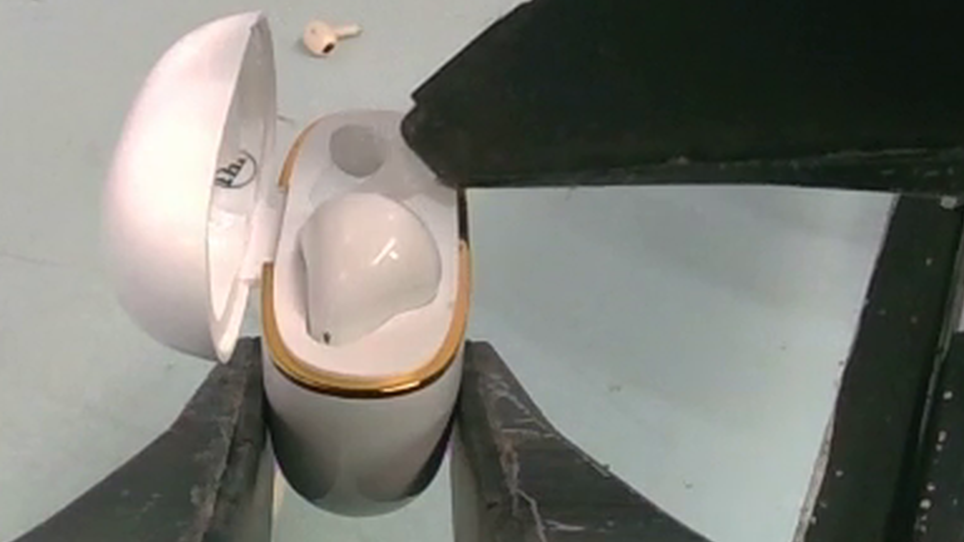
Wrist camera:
The segment joining the white earbud seen at (372, 262) and the white charging case seen at (202, 224) has a length of 0.7 inches.
To grasp the white earbud seen at (372, 262), the gripper must open about 0.6 inches.
The camera is separated from the white earbud seen at (372, 262) by 4.4 inches.
The distance between the camera and the white charging case seen at (202, 224) comes out to 4.2 inches.
